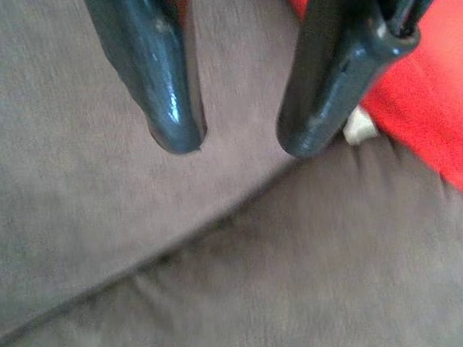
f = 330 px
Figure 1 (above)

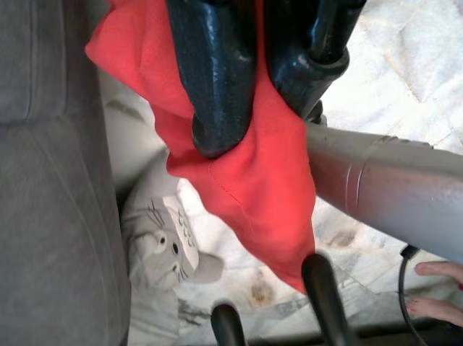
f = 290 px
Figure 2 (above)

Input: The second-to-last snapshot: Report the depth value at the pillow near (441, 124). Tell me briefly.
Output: About 7.2 in.
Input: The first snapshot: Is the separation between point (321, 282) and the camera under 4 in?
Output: no
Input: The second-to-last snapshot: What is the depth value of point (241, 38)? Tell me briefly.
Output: About 7.5 in.
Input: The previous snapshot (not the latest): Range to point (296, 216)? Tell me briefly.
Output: Its depth is about 9.4 in.
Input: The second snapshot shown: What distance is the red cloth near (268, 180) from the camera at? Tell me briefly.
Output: 3.1 in or so.
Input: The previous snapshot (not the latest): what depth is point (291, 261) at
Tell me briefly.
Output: Its depth is about 9.1 in.
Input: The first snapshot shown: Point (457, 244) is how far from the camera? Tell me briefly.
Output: Close to 8.4 in.
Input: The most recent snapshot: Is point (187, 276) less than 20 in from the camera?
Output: no
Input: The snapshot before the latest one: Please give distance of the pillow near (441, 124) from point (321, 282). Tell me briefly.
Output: About 4.9 in apart.
